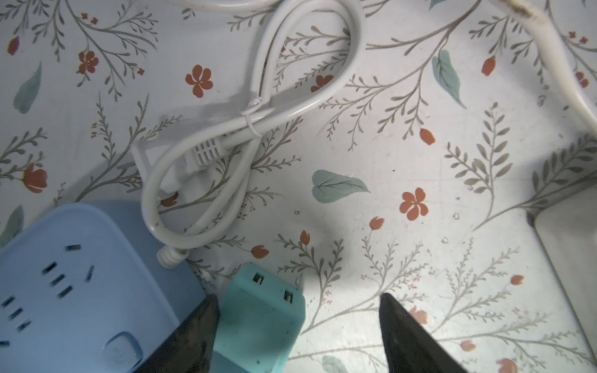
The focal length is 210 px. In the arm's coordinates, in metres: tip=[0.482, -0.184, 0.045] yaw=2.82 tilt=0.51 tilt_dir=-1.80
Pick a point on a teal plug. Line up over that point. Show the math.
Teal plug: pixel (258, 316)
Where the gripper would land: (298, 295)
Gap right in the image ≈ -0.017 m
Gap up in the image ≈ -0.005 m
Image right, in the arm's axes = (cos(yaw), sin(yaw)) = (cos(2.82), sin(2.82)) = (-0.949, 0.316)
Image up, in the arm's axes = (-sin(yaw), cos(yaw)) = (-0.316, -0.949)
Move = gap right × image right + gap up × image up = -0.017 × (-0.949, 0.316) + (-0.005) × (-0.316, -0.949) = (0.018, -0.001) m
Goal = tip + move = (0.482, -0.184) + (0.018, -0.001) = (0.500, -0.185) m
Distance to move = √(0.018² + (-0.001)²) = 0.018 m
Lined up before the move (within 0.02 m)? 0.018 < 0.02, so yes
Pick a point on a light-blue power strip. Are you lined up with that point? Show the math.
Light-blue power strip: pixel (81, 274)
Where the gripper would land: (298, 295)
Gap right in the image ≈ -0.098 m
Gap up in the image ≈ 0.014 m
Image right, in the arm's axes = (cos(yaw), sin(yaw)) = (cos(2.82), sin(2.82)) = (-0.949, 0.316)
Image up, in the arm's axes = (-sin(yaw), cos(yaw)) = (-0.316, -0.949)
Move = gap right × image right + gap up × image up = -0.098 × (-0.949, 0.316) + 0.014 × (-0.316, -0.949) = (0.089, -0.044) m
Goal = tip + move = (0.482, -0.184) + (0.089, -0.044) = (0.571, -0.228) m
Distance to move = √(0.089² + (-0.044)²) = 0.099 m
Lined up (within 0.02 m)? 0.099 ≥ 0.02, so no
